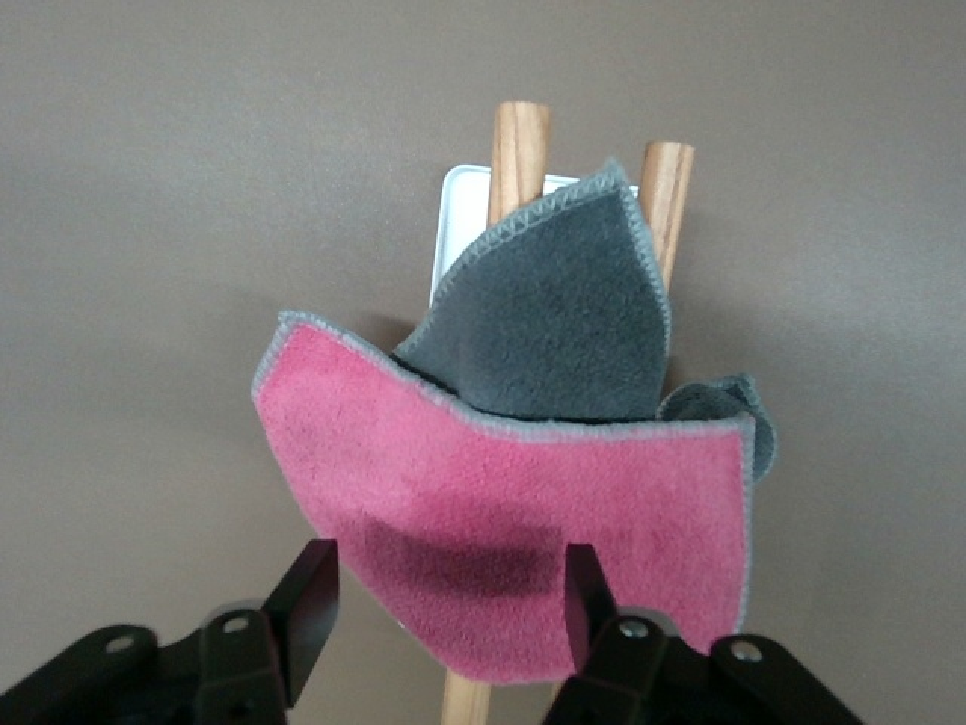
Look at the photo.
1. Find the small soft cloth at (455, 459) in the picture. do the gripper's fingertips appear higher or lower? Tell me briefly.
The gripper's fingertips are lower in the picture.
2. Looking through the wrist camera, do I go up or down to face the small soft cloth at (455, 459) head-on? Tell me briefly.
Up, in the camera frame.
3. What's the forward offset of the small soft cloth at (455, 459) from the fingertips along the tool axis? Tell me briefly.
Still 0.3 inches.
